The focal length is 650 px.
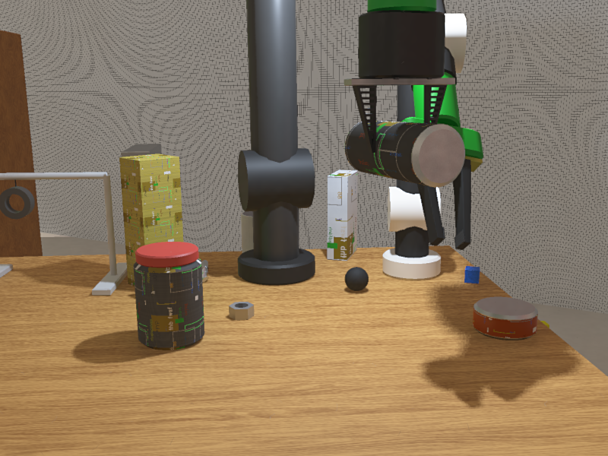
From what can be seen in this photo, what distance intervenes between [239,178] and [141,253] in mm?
359

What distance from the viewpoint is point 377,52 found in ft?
1.82

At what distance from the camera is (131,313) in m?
0.97

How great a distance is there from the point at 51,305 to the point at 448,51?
0.70m

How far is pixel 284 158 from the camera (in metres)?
1.09

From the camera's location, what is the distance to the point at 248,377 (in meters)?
0.76

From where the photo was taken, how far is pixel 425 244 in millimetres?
1137

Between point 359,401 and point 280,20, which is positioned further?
point 280,20

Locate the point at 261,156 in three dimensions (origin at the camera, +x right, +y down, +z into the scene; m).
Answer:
(-0.072, -0.120, 1.085)

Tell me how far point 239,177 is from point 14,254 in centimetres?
165.8

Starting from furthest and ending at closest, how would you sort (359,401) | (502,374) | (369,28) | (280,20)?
(280,20)
(502,374)
(359,401)
(369,28)

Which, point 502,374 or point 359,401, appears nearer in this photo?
point 359,401

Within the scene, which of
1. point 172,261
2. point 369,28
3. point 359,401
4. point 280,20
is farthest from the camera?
point 280,20

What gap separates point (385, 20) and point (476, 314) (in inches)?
18.78

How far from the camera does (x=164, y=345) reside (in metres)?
0.83

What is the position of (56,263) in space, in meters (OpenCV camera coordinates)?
(-0.476, 0.068, 1.247)

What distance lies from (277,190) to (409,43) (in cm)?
55.1

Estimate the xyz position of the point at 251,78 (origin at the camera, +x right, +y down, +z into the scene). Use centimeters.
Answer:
(-8.8, -24.8, 107.6)

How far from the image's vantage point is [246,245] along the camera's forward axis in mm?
1250

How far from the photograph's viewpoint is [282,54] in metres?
1.05

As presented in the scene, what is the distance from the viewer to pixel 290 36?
1.06m

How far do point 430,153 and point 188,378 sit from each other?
40.3cm
